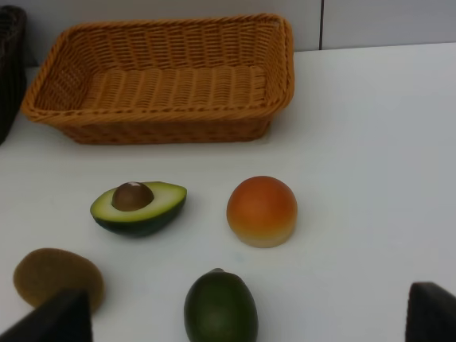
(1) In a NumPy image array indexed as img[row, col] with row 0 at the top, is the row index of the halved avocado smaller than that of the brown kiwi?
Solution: yes
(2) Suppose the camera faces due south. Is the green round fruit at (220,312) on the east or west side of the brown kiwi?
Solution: west
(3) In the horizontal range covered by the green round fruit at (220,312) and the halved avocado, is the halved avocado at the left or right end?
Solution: left
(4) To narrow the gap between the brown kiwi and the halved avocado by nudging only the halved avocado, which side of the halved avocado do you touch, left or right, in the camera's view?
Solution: right
